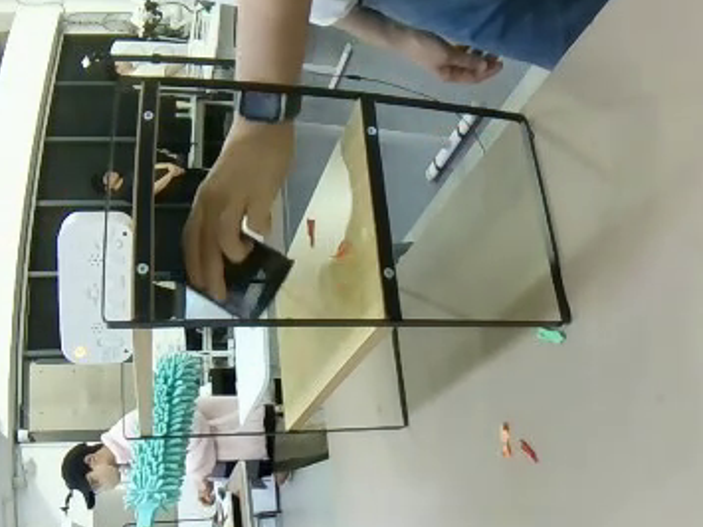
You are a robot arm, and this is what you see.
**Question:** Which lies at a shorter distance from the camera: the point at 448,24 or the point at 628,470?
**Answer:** The point at 628,470.

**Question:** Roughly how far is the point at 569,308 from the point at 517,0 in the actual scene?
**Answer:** 16.4 inches.

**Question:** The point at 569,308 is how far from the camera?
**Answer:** 22.3 inches.

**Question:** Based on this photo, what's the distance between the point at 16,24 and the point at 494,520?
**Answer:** 294.6 inches.

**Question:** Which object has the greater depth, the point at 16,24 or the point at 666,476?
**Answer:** The point at 16,24.

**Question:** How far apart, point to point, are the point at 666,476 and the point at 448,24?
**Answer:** 23.0 inches.

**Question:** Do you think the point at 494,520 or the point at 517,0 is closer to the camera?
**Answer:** The point at 494,520.

